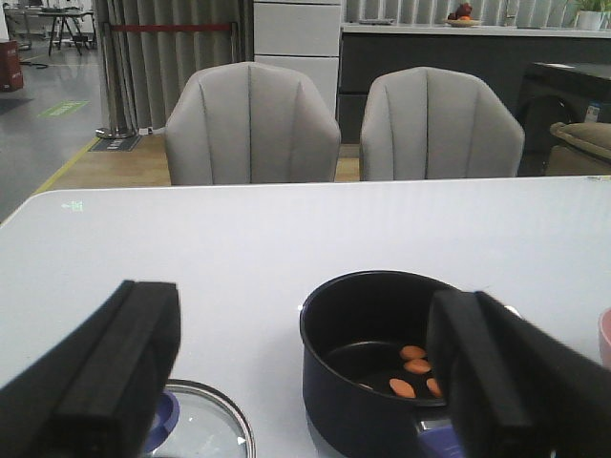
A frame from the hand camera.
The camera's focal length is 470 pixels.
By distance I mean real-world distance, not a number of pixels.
Kindly provide the distance between the spot at [378, 320] and the spot at [427, 413]. No need to be exact. Don't use digits.
Seventeen centimetres.

What's the range from the camera to the spot at [105, 262]? No need to be exact. Don't use digits.
Sixty-four centimetres.

Compare the depth of the spot at [427, 413] and the spot at [232, 294]; which is closer to the camera?
The spot at [427, 413].

What's the camera's distance to the spot at [14, 275]? No need to be exact. Don't use digits.
Sixty-one centimetres.

What's the z-distance of the spot at [591, 145] from the camera? No need to be exact. Don't use digits.
One hundred sixty-four centimetres.

